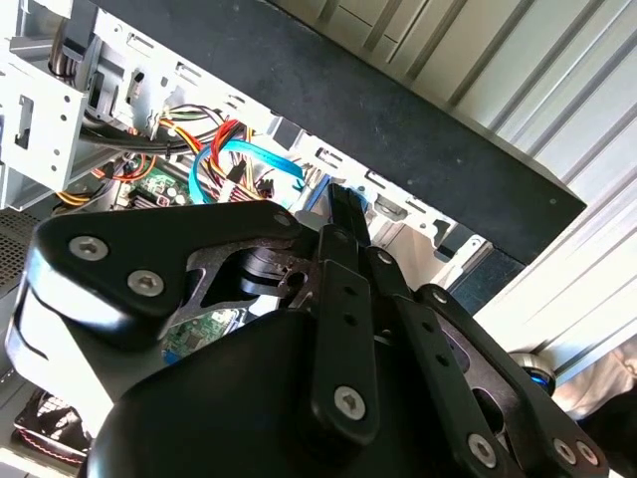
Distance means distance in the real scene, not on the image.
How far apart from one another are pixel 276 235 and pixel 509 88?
274 millimetres

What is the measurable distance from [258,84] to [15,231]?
31.1 cm

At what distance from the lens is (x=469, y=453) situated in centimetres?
6.4

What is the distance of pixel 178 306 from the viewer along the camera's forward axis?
73 millimetres

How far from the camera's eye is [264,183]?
0.351 m

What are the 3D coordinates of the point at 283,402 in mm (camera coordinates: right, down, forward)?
(-6, 28, 67)

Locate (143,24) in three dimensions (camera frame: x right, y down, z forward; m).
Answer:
(-0.068, -0.083, 0.152)

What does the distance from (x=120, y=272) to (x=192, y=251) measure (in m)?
0.017

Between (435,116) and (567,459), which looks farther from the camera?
(435,116)

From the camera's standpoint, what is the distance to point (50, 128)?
19.1 centimetres

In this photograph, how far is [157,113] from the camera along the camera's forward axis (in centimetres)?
28.7

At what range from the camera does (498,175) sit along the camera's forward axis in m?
0.162

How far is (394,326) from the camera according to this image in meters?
0.100

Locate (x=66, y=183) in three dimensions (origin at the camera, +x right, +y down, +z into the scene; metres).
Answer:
(-0.135, -0.029, 0.210)

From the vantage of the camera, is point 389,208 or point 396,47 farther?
point 396,47

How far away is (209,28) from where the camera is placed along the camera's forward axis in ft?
0.491

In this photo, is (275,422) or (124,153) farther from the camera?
(124,153)

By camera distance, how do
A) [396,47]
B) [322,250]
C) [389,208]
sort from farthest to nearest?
1. [396,47]
2. [389,208]
3. [322,250]

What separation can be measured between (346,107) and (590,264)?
1.082ft

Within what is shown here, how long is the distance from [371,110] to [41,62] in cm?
16.5

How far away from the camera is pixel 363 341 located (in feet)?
0.260

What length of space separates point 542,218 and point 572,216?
0.039ft

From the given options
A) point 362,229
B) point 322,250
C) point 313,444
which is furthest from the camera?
point 362,229
